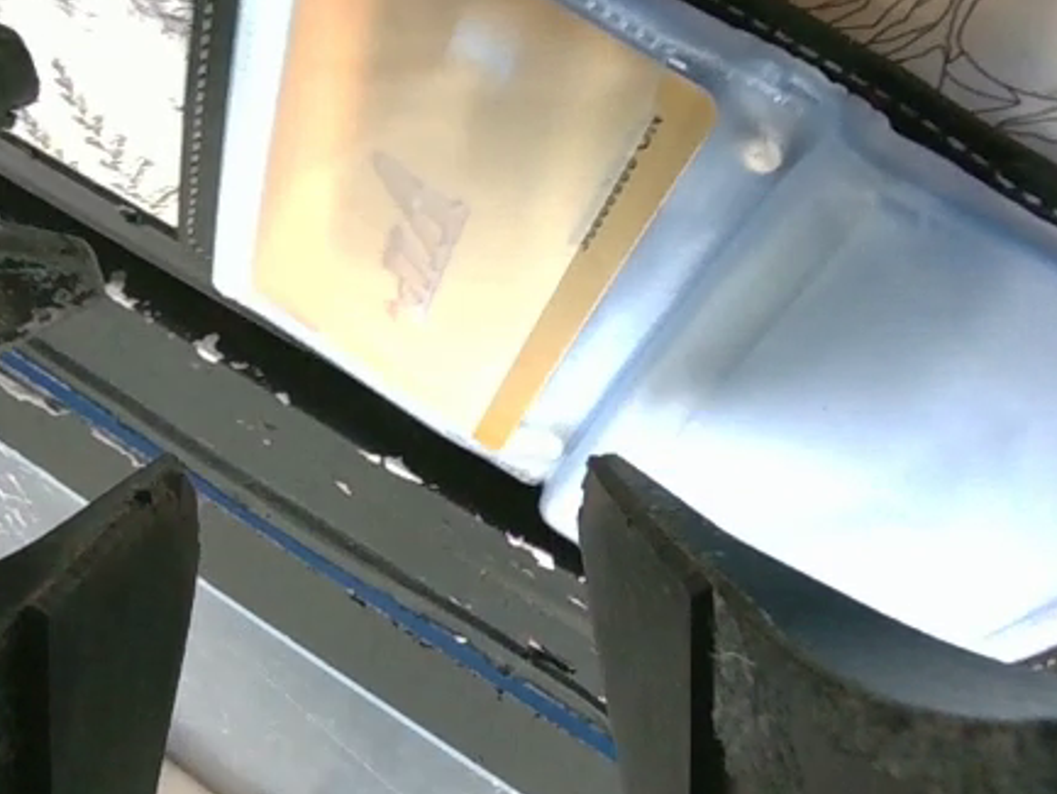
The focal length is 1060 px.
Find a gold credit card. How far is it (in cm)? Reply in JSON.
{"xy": [487, 138], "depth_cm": 13.7}
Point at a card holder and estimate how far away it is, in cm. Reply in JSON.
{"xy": [941, 370], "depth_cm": 12.9}
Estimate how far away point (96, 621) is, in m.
0.098
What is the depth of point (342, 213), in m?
0.162
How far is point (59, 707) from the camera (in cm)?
8.9
